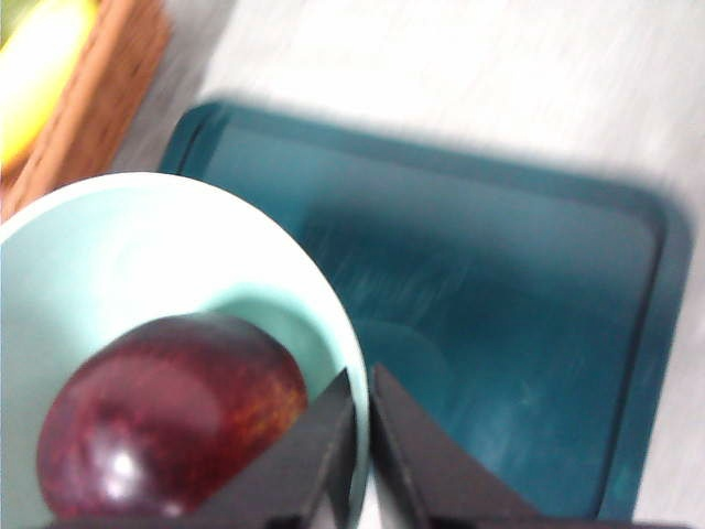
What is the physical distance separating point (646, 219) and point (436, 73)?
127 millimetres

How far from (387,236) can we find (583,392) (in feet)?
0.368

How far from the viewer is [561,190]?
0.234 metres

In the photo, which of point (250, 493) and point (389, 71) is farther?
point (389, 71)

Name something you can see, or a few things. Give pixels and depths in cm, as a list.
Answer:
- teal bowl (131, 252): 13.8 cm
- dark maroon plum (165, 412): 10.9 cm

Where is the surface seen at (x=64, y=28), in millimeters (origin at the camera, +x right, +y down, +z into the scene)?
(-152, -120, 254)

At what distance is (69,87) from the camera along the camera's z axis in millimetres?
241

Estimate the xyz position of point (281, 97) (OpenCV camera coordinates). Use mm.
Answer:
(-46, -94, 284)

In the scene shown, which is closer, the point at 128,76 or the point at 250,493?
the point at 250,493

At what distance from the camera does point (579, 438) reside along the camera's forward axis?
8.19 inches

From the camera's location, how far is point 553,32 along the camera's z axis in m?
0.256

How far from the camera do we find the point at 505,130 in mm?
249

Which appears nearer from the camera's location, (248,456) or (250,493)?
(250,493)

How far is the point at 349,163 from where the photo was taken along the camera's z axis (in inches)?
10.33

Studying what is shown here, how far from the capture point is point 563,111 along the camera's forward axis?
0.804 feet

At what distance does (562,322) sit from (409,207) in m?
0.089

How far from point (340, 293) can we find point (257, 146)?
0.099m

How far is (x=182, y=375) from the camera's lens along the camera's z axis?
0.376 feet
